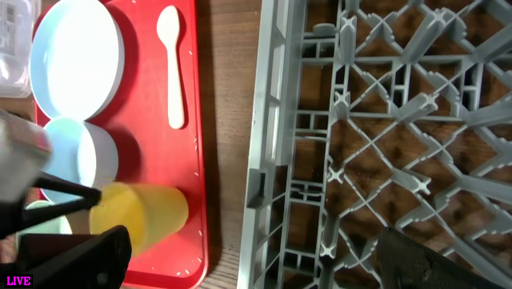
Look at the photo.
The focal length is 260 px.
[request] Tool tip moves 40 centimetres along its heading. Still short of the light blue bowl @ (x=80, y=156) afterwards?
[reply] no
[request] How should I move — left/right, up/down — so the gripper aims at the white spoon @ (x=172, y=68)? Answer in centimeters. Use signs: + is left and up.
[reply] (10.3, 2.1)
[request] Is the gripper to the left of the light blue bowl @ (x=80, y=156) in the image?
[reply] no
